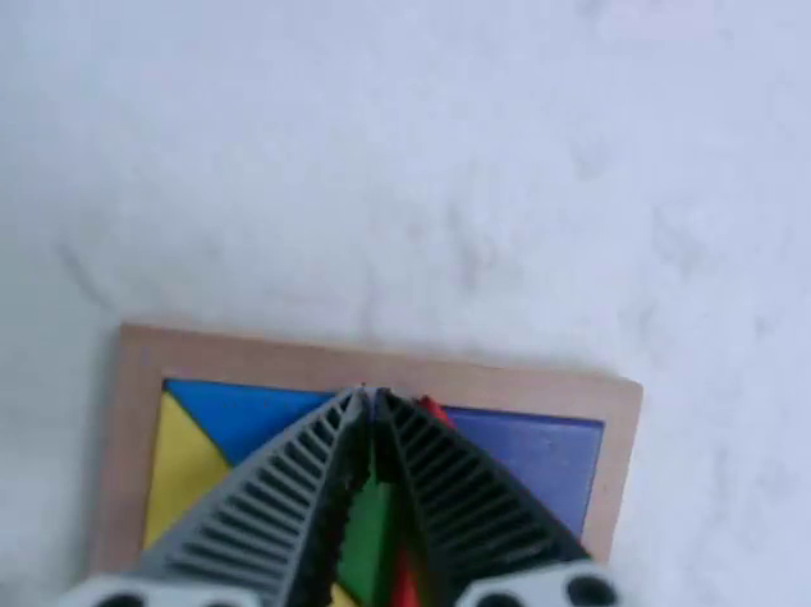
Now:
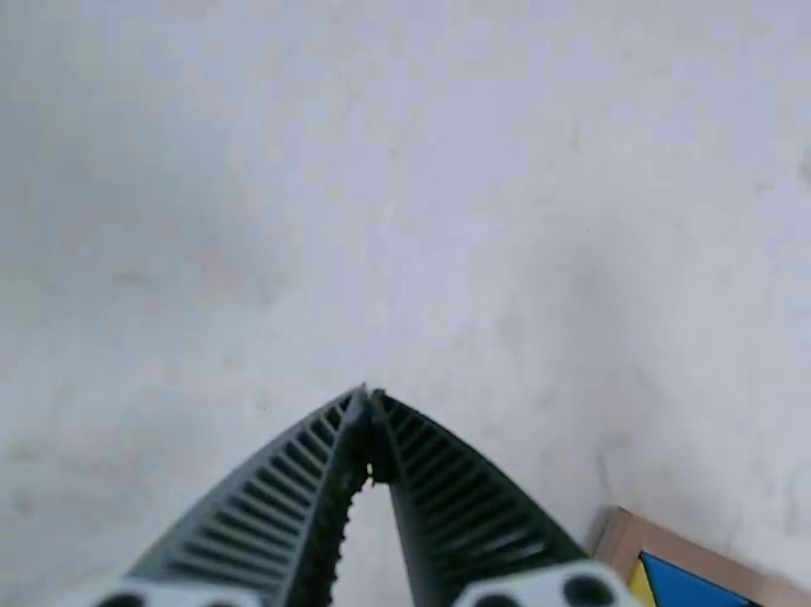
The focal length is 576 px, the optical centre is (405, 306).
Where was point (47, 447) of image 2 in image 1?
out of view
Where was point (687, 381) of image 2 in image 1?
[205, 98]
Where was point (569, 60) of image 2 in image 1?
out of view
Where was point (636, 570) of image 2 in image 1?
[171, 403]
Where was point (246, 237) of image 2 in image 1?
out of view
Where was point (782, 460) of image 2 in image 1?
[414, 182]
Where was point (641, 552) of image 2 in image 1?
[172, 375]
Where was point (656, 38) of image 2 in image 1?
out of view
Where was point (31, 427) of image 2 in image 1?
out of view
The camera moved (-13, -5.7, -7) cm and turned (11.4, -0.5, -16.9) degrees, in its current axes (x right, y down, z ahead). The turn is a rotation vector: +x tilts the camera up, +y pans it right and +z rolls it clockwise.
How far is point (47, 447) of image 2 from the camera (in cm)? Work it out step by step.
Same point in image 1: out of view, so can't triangulate
Depth ~ 15.8 cm
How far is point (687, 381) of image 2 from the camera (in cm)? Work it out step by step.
Same point in image 1: (205, 98)
Lens distortion: small
Corrected for the turn = (205, 98) rotated by (-11.4, 0.5, 16.9) degrees = (271, 175)
Disparity in x = 271 - 687 = -416 px
Pixels from centre = 271 - 405 = -134 px
Depth = (focal length * move right - pixels from centre * move ahead) / disparity = (576 * (-13) - (-134) * (-7)) / (-416) = (-7488 - 938) / (-416) = -8426 / (-416) = 20.3 cm
